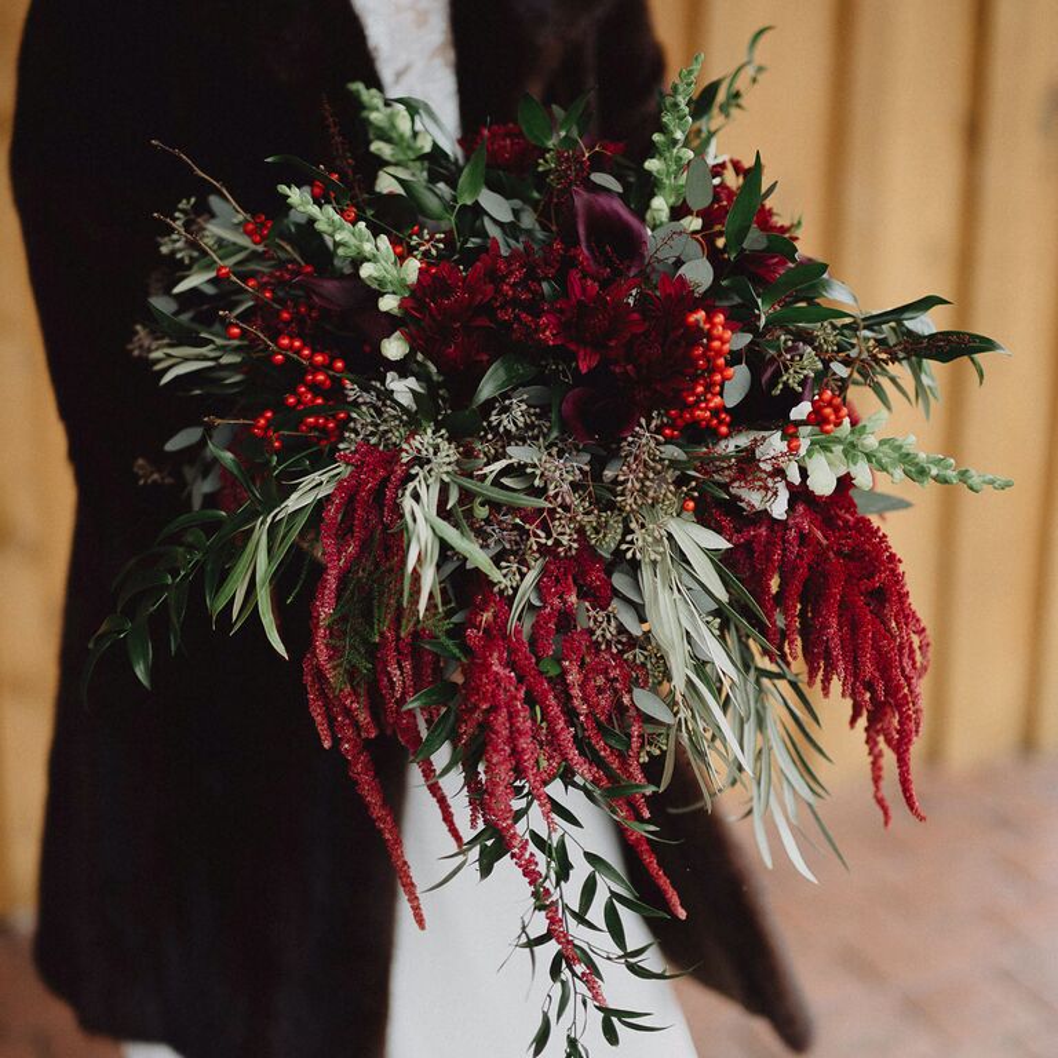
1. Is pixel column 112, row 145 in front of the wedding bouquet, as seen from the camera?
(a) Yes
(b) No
(b)
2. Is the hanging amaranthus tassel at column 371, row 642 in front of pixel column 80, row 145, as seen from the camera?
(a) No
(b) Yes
(b)
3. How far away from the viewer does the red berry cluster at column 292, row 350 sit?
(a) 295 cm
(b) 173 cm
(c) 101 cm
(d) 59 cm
(c)
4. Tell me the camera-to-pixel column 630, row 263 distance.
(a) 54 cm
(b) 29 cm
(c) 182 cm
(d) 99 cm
(d)
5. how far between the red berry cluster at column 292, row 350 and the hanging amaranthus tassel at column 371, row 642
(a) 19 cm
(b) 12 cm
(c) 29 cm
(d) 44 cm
(a)
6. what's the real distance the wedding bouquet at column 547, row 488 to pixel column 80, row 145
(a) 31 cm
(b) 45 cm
(b)
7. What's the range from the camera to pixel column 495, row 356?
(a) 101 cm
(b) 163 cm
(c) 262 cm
(a)
